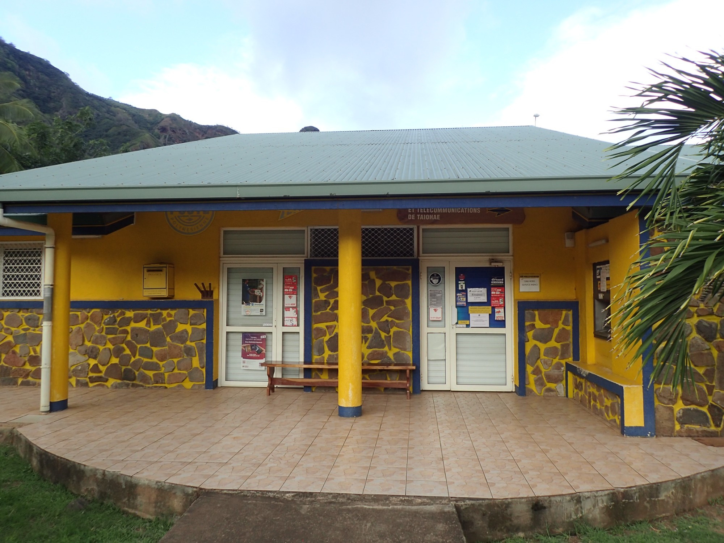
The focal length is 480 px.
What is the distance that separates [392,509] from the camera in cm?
343

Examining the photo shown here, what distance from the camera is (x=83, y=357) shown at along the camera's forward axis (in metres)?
7.34

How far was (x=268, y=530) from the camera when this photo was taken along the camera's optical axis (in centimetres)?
323

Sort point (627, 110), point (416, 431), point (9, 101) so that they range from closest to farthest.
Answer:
point (627, 110) → point (416, 431) → point (9, 101)

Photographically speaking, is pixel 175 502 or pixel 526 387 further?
pixel 526 387

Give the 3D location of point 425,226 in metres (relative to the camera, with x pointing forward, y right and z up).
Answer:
(7.01, 0.92, 0.65)

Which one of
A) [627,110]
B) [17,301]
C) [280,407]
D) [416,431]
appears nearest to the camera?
[627,110]

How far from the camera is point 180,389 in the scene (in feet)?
23.6

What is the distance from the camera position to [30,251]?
7578 millimetres

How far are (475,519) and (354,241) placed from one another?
124 inches

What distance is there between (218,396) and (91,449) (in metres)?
2.32

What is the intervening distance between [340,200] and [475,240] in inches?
104

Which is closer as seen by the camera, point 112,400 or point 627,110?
point 627,110

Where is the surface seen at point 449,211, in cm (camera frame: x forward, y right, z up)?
(685, 125, 86)

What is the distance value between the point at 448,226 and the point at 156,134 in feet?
122

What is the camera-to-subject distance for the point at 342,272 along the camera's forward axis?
18.3 ft

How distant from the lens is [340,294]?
5.61 m

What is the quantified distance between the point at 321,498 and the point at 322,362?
3.48m

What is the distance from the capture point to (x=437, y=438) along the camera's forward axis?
4.94m

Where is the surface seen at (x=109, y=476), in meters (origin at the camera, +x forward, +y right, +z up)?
(4.03, -2.12, -1.72)

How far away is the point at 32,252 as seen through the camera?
24.9 feet

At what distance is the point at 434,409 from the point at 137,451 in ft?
11.2
